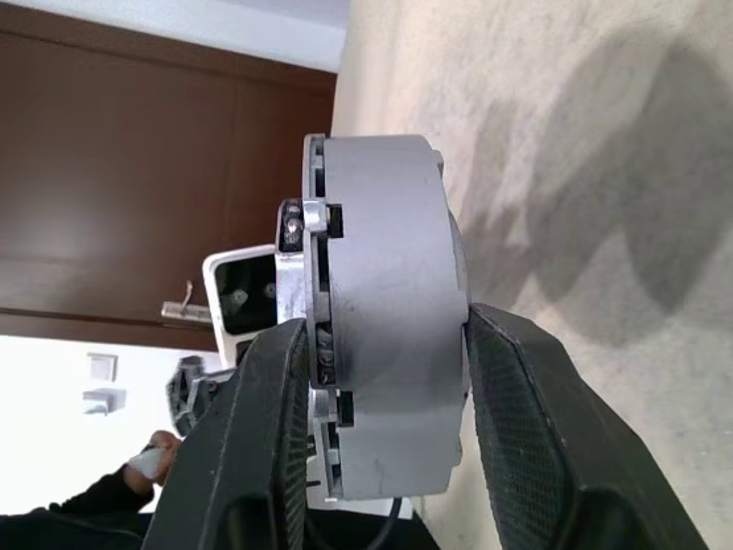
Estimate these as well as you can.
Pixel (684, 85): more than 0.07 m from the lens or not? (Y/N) Y.
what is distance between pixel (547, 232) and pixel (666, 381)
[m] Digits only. 0.086
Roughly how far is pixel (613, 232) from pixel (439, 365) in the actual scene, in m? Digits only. 0.119
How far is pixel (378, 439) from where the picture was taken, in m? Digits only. 0.105
